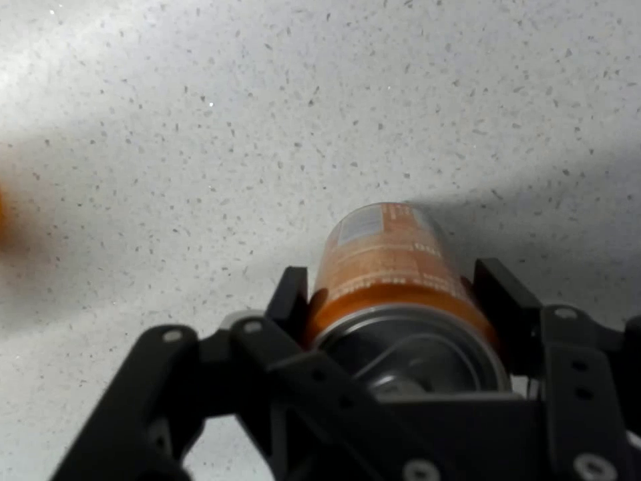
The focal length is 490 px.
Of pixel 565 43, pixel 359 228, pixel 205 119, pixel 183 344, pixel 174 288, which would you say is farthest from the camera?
pixel 174 288

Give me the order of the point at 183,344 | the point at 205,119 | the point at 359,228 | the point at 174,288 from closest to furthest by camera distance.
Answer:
the point at 183,344 → the point at 359,228 → the point at 205,119 → the point at 174,288

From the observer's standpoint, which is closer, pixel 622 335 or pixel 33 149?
pixel 622 335

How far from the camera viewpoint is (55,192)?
247 millimetres

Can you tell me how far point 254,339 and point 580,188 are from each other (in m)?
0.167

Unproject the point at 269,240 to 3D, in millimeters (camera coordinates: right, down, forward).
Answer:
(-25, 0, 239)

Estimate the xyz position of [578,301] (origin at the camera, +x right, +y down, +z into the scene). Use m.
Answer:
(0.118, 0.028, 0.231)

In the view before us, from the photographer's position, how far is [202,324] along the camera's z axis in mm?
255

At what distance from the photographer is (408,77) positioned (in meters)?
0.211

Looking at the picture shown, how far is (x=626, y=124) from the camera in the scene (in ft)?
0.675

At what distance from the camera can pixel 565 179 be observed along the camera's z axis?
21.5cm

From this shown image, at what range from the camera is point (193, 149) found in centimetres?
23.1

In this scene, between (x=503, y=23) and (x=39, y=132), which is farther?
(x=39, y=132)

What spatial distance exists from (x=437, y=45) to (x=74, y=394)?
0.872 ft

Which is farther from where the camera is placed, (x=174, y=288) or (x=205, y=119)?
(x=174, y=288)

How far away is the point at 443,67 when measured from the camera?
0.208 metres

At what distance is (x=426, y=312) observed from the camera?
12.1cm

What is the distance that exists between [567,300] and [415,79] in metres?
0.122

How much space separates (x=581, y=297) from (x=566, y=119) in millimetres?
81

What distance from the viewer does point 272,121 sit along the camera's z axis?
0.223 meters

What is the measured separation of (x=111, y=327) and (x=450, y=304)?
0.204 meters

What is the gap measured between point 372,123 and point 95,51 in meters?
0.134

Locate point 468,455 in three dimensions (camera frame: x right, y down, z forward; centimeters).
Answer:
(2.5, 3.6, 8.3)
